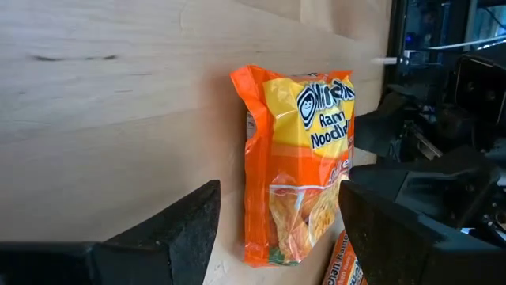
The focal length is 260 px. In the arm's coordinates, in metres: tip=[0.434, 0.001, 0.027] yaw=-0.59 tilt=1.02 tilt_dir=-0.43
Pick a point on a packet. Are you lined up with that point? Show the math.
Packet: at (296, 158)
Where the gripper would land if it went straight down: (224, 177)
Error right in the image: about 0.015 m
Error up in the image: about 0.010 m
Image right, in the arm's axes = (cos(yaw), sin(yaw)) = (cos(-0.59), sin(-0.59)) = (0.831, -0.556)
Image up, in the arm's axes = (-sin(yaw), cos(yaw)) = (0.556, 0.831)
Move = error right * image right + error up * image up = 0.015 * (0.831, -0.556) + 0.010 * (0.556, 0.831) = (0.018, 0.000) m
Target = tip + move = (0.434, 0.001) + (0.018, 0.000) = (0.452, 0.001) m
Distance to move = sqrt(0.018^2 + 0.000^2) = 0.018 m
Lined up (within 0.02 m)? 0.018 < 0.02, so yes
